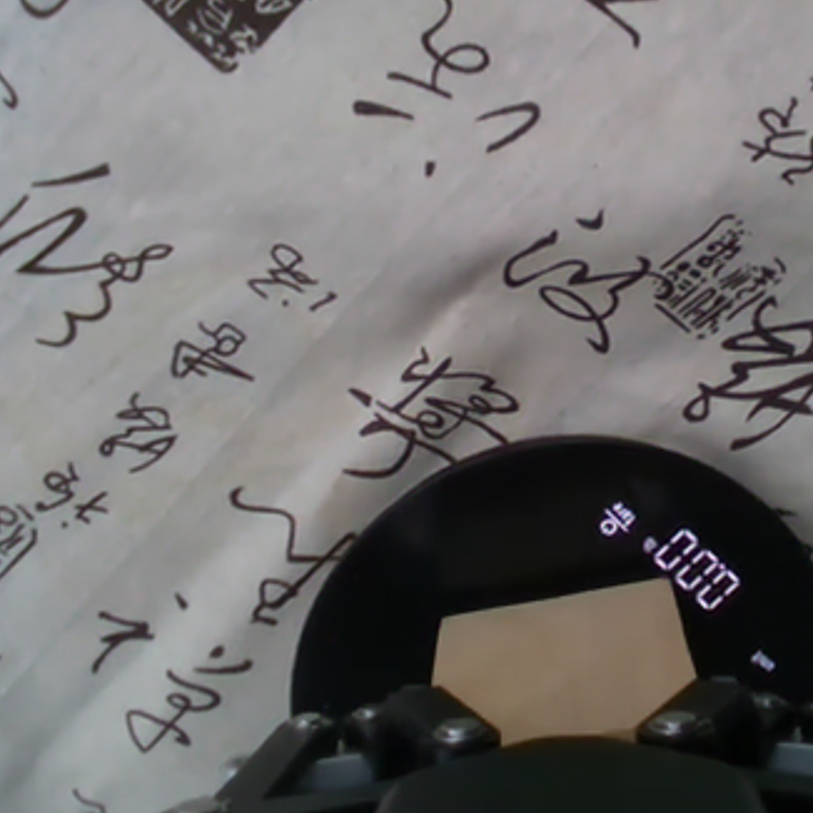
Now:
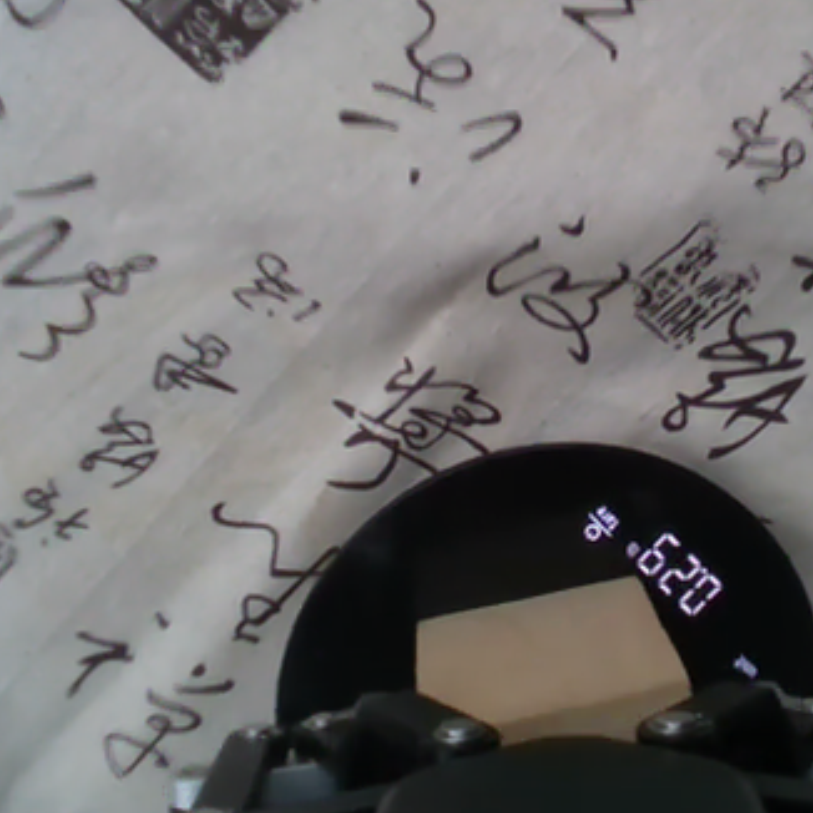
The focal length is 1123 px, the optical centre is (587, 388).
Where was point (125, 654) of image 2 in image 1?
[146, 633]
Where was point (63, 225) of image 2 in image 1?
[79, 215]
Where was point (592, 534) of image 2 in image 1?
[608, 529]
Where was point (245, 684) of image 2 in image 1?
[263, 665]
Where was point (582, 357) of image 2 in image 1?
[601, 348]
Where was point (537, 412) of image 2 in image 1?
[556, 401]
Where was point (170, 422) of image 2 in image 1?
[187, 408]
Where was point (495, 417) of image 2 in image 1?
[512, 406]
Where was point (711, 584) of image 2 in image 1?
[729, 580]
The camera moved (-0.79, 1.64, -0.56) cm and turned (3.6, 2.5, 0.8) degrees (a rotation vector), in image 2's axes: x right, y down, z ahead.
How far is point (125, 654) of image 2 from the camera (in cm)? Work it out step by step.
Match in image 1: (146, 633)
Lens distortion: small
Without the rotation = (146, 633) rotated by (-3.6, -2.5, -0.8) degrees = (85, 720)
Shift in y = 720 - 654 = 66 px
Pixels from centre = 720 - 388 = 332 px
Depth = (focal length × move down - pixels from centre × move ahead) / shift = (1123 × 1.64 - 332 × (-0.56)) / 66 = (1841.72 - (-185.92)) / 66 = 2027.64 / 66 = 30.7 cm
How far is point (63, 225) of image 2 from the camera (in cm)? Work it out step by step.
Match in image 1: (79, 215)
Lens distortion: small
Without the rotation = (79, 215) rotated by (-3.6, -2.5, -0.8) degrees = (21, 291)
Shift in y = 291 - 225 = 66 px
Pixels from centre = 291 - 388 = -97 px
Depth = (focal length × move down - pixels from centre × move ahead) / shift = (1123 × 1.64 - (-97) × (-0.56)) / 66 = (1841.72 - 54.32) / 66 = 1787.4 / 66 = 27.1 cm
